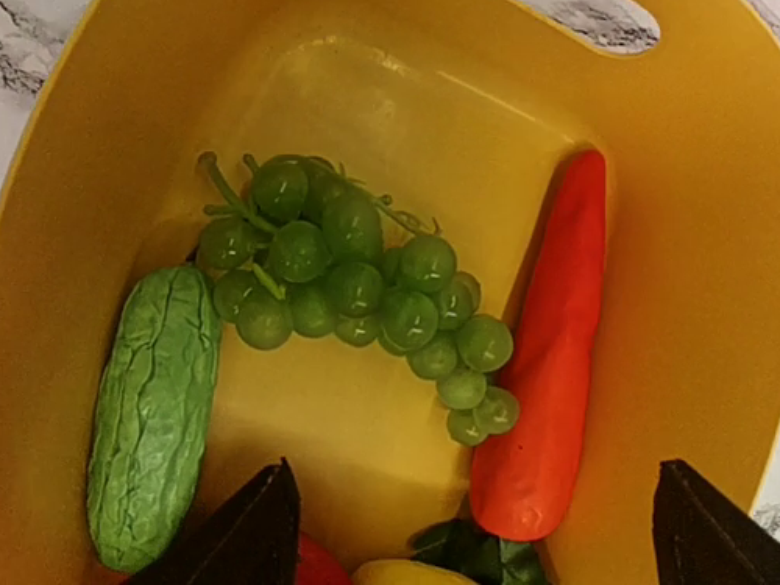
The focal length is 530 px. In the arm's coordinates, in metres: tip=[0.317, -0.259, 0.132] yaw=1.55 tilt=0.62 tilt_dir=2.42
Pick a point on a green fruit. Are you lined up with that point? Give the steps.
Green fruit: at (159, 375)
Going straight down, the gripper lands at: (350, 364)
Offset right in the image ≈ -0.069 m
Offset up in the image ≈ 0.009 m, after correcting for the viewing angle (in raw pixels, the point is below the landing spot)
Image right, in the arm's axes = (cos(yaw), sin(yaw)) = (cos(1.55), sin(1.55)) = (0.021, 1.000)
Image up, in the arm's axes = (-sin(yaw), cos(yaw)) = (-1.000, 0.021)
Move = offset right × image right + offset up × image up = -0.069 × (0.021, 1.000) + 0.009 × (-1.000, 0.021) = (-0.010, -0.069) m
Goal = tip + move = (0.317, -0.259) + (-0.010, -0.069) = (0.307, -0.328) m
Distance to move = √((-0.010)² + (-0.069)²) = 0.070 m
Lined up (within 0.02 m)? 0.070 ≥ 0.02, so no
